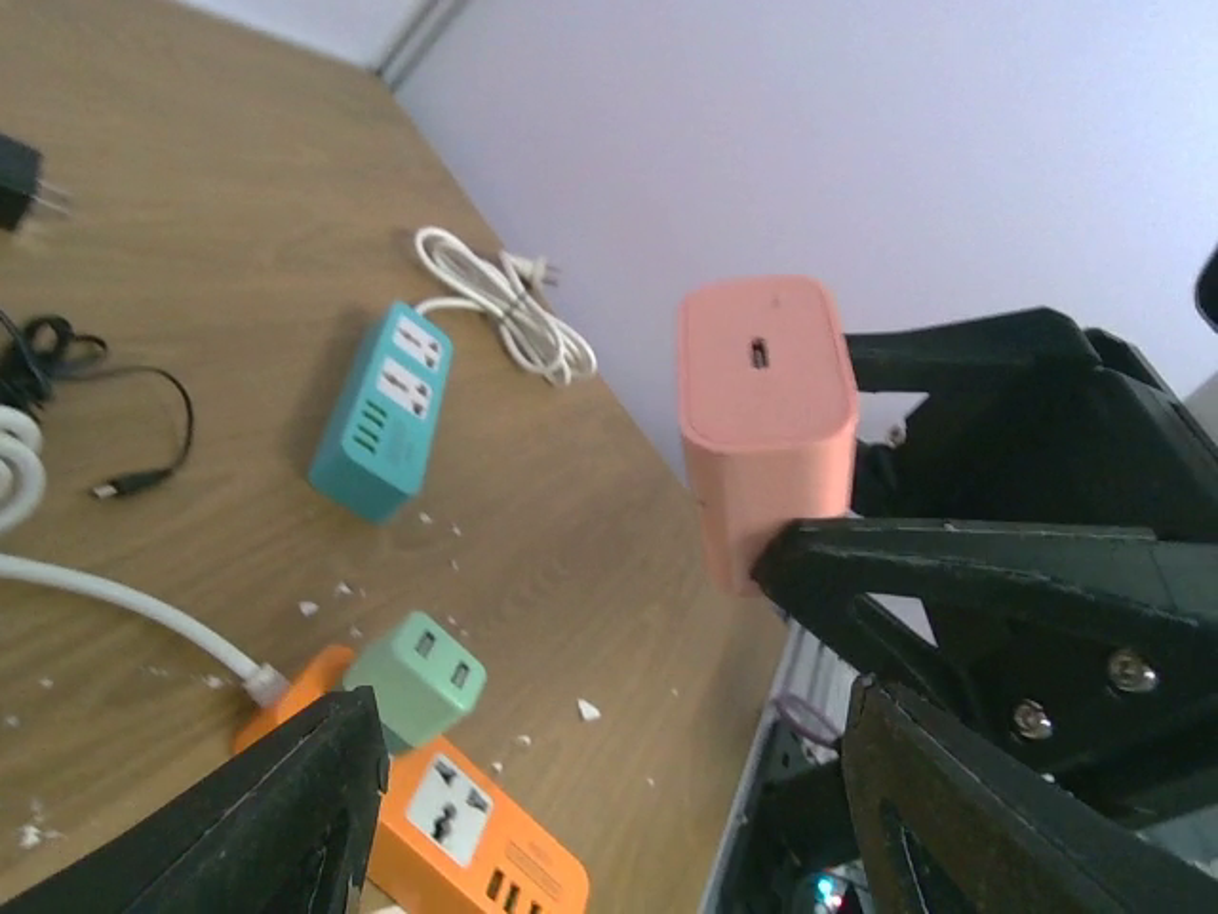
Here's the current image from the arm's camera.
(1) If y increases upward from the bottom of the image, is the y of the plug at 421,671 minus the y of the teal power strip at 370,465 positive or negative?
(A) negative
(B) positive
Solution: A
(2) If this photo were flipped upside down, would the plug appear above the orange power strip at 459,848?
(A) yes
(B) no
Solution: B
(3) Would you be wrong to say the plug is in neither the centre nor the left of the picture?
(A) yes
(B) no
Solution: A
